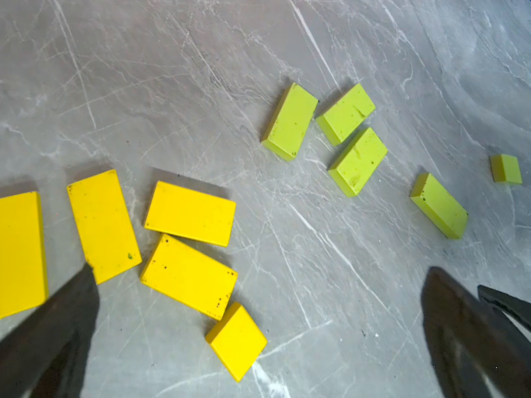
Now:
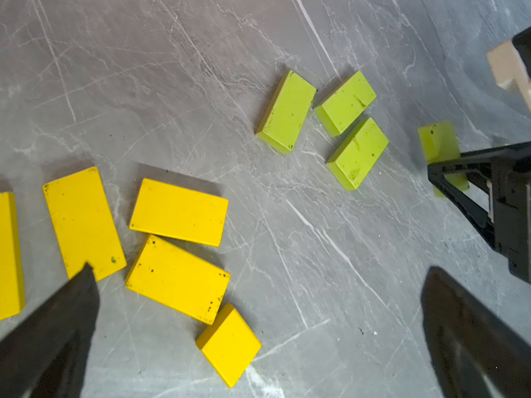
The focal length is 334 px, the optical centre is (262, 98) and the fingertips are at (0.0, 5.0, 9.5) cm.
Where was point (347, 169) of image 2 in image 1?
[348, 176]
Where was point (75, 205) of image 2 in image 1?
[96, 205]
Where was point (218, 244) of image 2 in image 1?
[227, 244]
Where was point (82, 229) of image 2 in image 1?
[102, 227]
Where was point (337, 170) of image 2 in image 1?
[339, 176]
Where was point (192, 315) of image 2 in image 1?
[202, 311]
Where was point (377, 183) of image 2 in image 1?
[376, 190]
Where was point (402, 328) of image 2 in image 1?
[403, 332]
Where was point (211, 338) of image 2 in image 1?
[220, 334]
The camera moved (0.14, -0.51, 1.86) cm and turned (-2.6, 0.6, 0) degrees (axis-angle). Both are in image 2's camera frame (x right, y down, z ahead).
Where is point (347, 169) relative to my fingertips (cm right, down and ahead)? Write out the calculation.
Same point in image 1: (348, 176)
Lens distortion: small
Corrected for the turn = (348, 176) rotated by (2.6, -0.6, 0) degrees = (343, 160)
Parallax in y = 160 - 169 = -9 px, too small to triangulate
Depth by eye ≈ 28.2 cm
Right of the camera ≈ 7.2 cm
Down from the camera ≈ 5.7 cm
Offset = (right, down, depth) - fingertips = (7.2, 5.7, 28.2) - (0.0, 5.0, 9.5) = (7.2, 0.7, 18.7) cm
Between the fingers? no
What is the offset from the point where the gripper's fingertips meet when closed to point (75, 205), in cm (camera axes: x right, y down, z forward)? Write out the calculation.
Same point in image 1: (96, 205)
Lens distortion: small
Corrected for the turn = (96, 205) rotated by (2.6, -0.6, 0) degrees = (94, 189)
Parallax in x = 94 - 75 = 19 px
Pixels from centre = 94 - 262 = -168 px
Depth = (focal length * move right - pixels from centre * move ahead) / parallax = (334 * 0.14 - (-168) * 1.86) / 19 = (46.76 - (-312.48)) / 19 = 359.24 / 19 = 18.9 cm
Right of the camera ≈ -10.6 cm
Down from the camera ≈ 5.7 cm
Offset = (right, down, depth) - fingertips = (-10.6, 5.7, 18.9) - (0.0, 5.0, 9.5) = (-10.6, 0.7, 9.4) cm
Between the fingers? no
